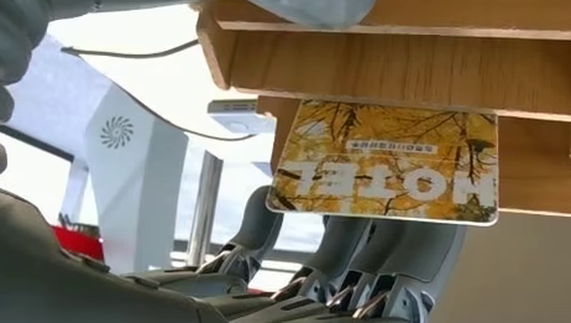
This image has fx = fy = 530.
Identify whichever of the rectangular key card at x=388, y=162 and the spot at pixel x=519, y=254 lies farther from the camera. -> spot at pixel x=519, y=254
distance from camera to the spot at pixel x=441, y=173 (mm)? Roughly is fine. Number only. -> 131
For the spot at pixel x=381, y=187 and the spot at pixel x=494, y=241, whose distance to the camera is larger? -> spot at pixel x=494, y=241
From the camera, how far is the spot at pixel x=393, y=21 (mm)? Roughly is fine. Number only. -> 134
